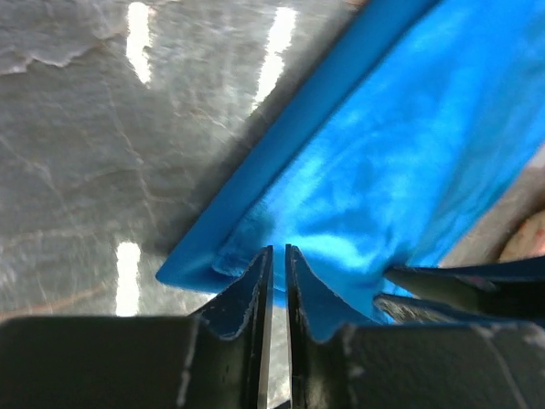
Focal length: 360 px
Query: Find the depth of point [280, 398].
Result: about 291 millimeters
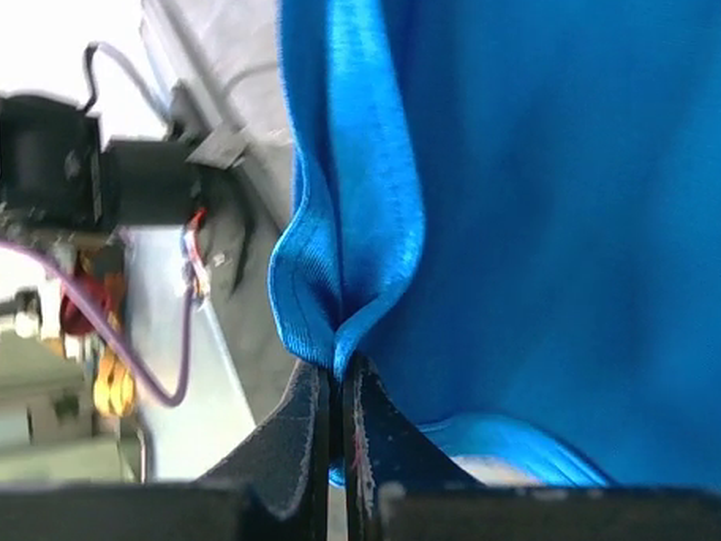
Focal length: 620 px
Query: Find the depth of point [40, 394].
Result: about 5584 millimeters
